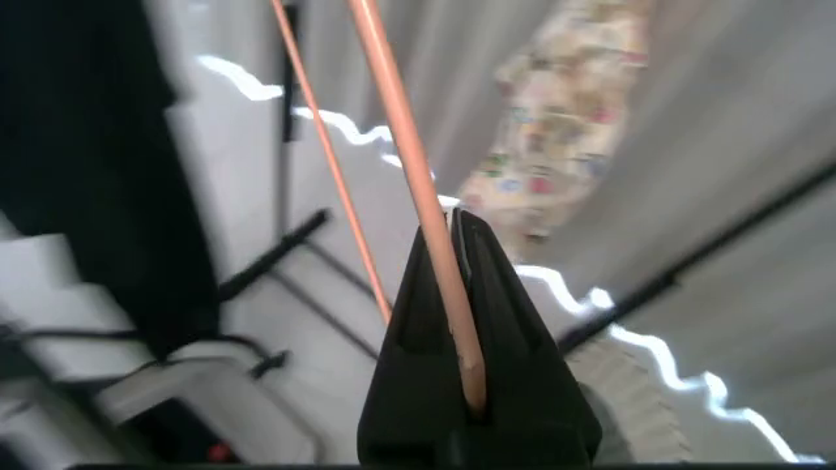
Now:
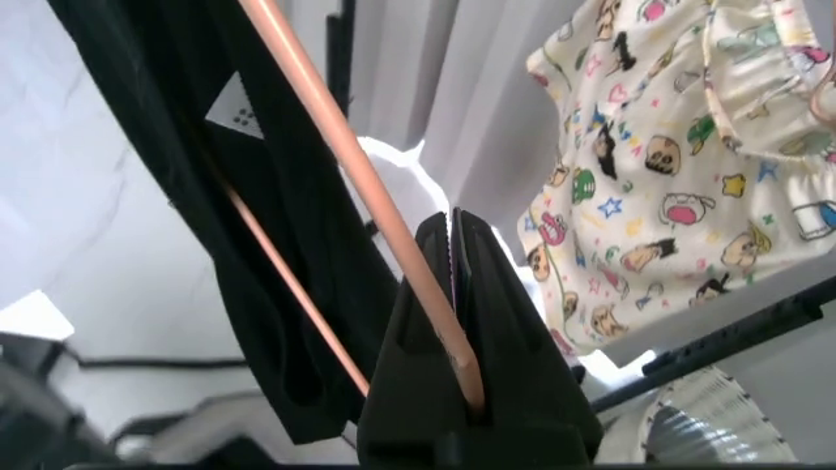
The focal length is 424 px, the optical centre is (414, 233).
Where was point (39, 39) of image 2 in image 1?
out of view
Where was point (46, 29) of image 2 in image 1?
out of view
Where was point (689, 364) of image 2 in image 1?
[590, 336]
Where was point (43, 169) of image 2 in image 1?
out of view
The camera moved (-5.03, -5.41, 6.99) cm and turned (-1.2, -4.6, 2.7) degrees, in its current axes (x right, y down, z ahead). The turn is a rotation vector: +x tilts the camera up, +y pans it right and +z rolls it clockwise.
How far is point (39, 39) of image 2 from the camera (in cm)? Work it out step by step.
In image 1: out of view, so can't triangulate
Estimated depth ≈ 146.4 cm
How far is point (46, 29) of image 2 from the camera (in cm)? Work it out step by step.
In image 1: out of view, so can't triangulate
Estimated depth ≈ 148.3 cm
